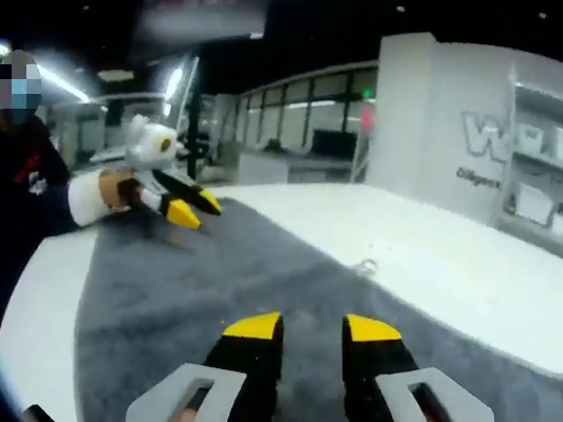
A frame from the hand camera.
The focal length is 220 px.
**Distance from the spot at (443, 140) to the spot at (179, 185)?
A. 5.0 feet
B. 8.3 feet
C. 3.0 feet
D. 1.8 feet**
B

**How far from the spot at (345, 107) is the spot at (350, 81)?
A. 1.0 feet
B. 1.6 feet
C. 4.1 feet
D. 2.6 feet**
B

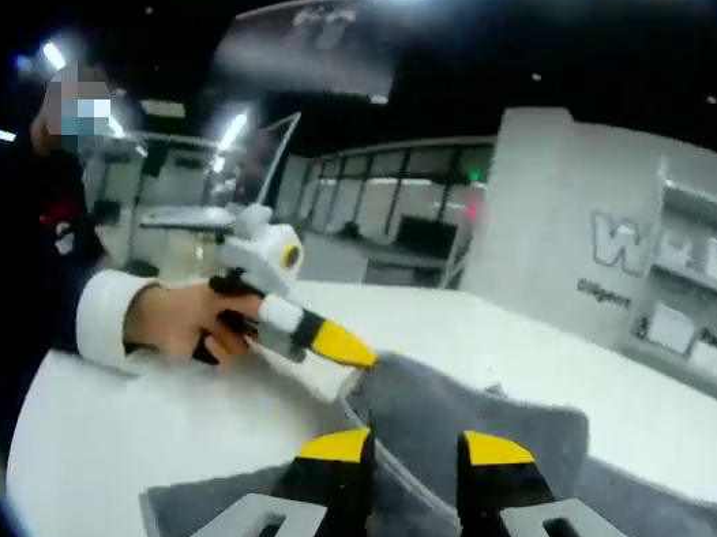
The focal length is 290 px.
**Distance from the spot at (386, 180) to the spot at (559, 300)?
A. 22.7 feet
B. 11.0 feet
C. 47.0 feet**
B

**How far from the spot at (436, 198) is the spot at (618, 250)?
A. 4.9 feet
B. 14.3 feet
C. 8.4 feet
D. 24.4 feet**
C

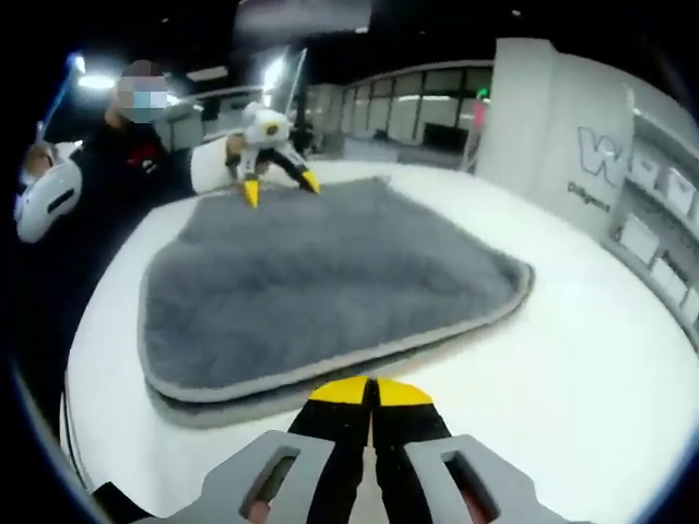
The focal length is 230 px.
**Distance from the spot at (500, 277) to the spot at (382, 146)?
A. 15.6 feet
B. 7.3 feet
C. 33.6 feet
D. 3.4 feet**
B

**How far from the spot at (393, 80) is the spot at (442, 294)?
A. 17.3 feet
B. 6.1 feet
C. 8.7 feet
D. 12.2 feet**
A

